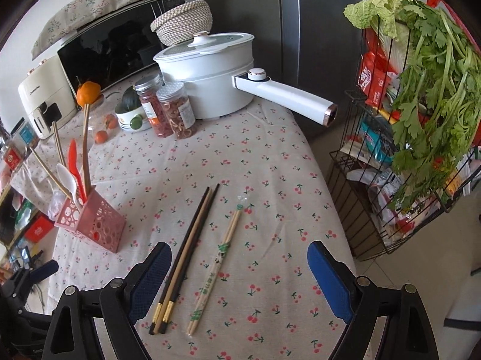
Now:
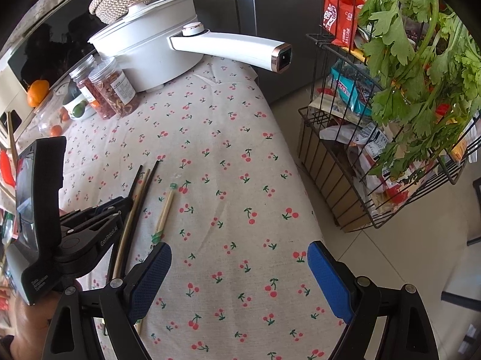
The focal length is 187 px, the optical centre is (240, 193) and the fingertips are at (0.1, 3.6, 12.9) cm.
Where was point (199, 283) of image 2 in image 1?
[260, 284]
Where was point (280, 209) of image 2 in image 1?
[324, 231]
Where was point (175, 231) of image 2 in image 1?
[241, 242]
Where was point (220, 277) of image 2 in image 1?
[278, 279]
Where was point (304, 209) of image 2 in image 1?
[339, 232]
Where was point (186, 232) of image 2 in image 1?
[250, 244]
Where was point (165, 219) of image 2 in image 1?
[232, 233]
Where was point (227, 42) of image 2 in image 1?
[289, 94]
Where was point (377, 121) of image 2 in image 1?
[394, 170]
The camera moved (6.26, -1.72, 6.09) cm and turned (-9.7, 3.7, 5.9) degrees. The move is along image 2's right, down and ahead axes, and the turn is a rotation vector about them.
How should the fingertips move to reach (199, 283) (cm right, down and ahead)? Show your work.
Match in image 1: (260, 284)
Lens distortion: too large to triangulate
Depth ~ 17.2 cm
Right of the camera ~ -4.2 cm
Down from the camera ~ 9.2 cm
From the fingertips = (right, down, depth) - fingertips = (-4.2, 9.2, 17.2) - (0.1, 3.6, 12.9) = (-4.3, 5.6, 4.3) cm
Between the fingers? no
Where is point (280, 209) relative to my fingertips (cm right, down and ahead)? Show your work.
Match in image 1: (324, 231)
Lens distortion: too large to triangulate
Depth ~ 19.2 cm
Right of the camera = (x - centre x) * depth / focal length = (280 - 240) * 19.2 / 187 = 4.1 cm
Down from the camera = (y - centre y) * depth / focal length = (209 - 193) * 19.2 / 187 = 1.6 cm
From the fingertips = (right, down, depth) - fingertips = (4.1, 1.6, 19.2) - (0.1, 3.6, 12.9) = (4.0, -2.0, 6.3) cm
Between the fingers? no
